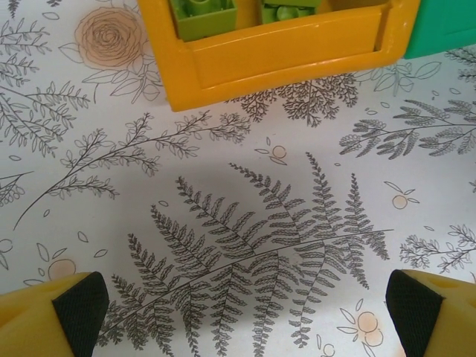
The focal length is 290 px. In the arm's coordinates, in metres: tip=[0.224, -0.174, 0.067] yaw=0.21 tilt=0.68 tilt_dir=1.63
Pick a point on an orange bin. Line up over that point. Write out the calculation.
Orange bin: at (354, 35)
Going straight down, the gripper lands at: (232, 269)
Offset right in the picture: about 0.055 m
Offset up in the picture: about 0.107 m
Picture right, in the arm's axes = (cos(yaw), sin(yaw)) = (cos(0.21), sin(0.21)) = (0.978, 0.208)
Picture up, in the arm's axes = (-sin(yaw), cos(yaw)) = (-0.208, 0.978)
Move = offset right * picture right + offset up * picture up = 0.055 * (0.978, 0.208) + 0.107 * (-0.208, 0.978) = (0.032, 0.116) m
Goal = tip + move = (0.224, -0.174) + (0.032, 0.116) = (0.256, -0.058) m
Distance to move = sqrt(0.032^2 + 0.116^2) = 0.120 m
Lined up already (within 0.02 m)? 0.120 >= 0.02, so no
